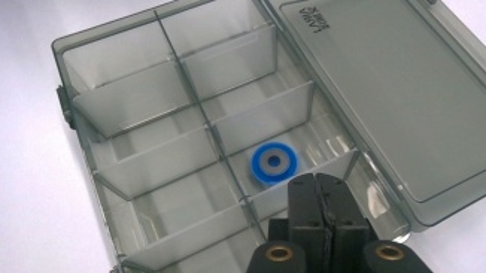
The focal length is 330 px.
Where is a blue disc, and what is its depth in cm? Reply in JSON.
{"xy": [273, 160], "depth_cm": 20.4}
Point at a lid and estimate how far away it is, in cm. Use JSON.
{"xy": [456, 129], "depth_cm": 22.1}
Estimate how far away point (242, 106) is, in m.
0.226
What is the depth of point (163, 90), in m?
0.202
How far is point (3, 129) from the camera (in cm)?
21.8
